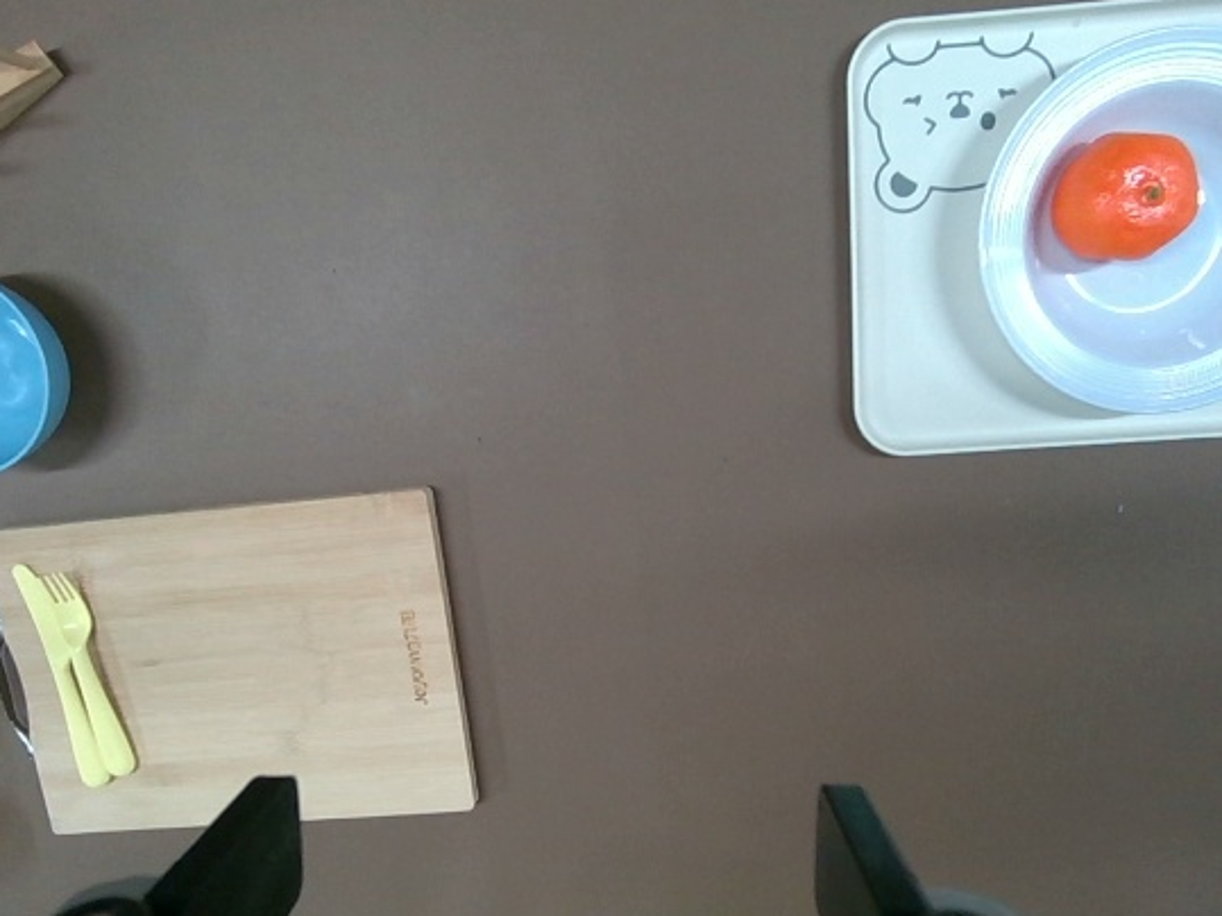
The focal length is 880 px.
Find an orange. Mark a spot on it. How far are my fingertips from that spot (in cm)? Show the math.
Where the fingertips would meet: pixel (559, 834), depth ≈ 16.4 cm
Orange: pixel (1130, 196), depth ≈ 49.9 cm
Ahead = object depth - fingertip depth = 49.9 - 16.4 = 33.5 cm
Right of the fingertips ≈ 30.5 cm
Down from the fingertips ≈ -23.7 cm
Straight-line distance = sqrt(ahead^2 + right^2 + down^2) = sqrt(33.5^2 + 30.5^2 + (-23.7)^2) = 51.1 cm
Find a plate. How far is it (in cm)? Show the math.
Position in the image: (1168, 332)
Edges: (1156, 30), (1156, 411)
Size in the image = 411 - 30 = 381 px
Actual size ≈ 22.9 cm
Depth = focal length * actual size / size in the image = 880 * 22.9 / 381 = 52.9 cm
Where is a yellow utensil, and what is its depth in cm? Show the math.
Position in the image: (41, 606)
Edges: (26, 567), (100, 786)
Size in the image = sqrt((100 - 26)^2 + (786 - 567)^2) = 231 px
Actual size ≈ 16.9 cm
Depth = focal length * actual size / size in the image = 880 * 16.9 / 231 = 64.4 cm
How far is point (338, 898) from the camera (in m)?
0.67
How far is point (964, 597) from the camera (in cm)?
59.9
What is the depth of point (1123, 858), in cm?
62.7
